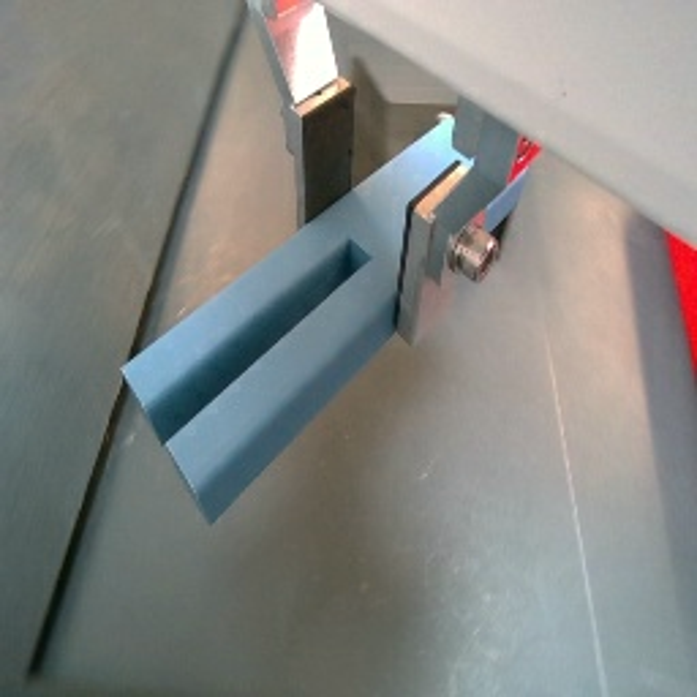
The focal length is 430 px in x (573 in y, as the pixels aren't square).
Am I right that the surface at (488, 374) is closer to the camera than the block at pixel (284, 349), or not?
No.
Which is the closer of the two, the surface at (121, 548) or the surface at (589, 374)?
The surface at (121, 548).
From the camera's point of view, is the surface at (654, 554) or the surface at (251, 475) farther away?
The surface at (654, 554).
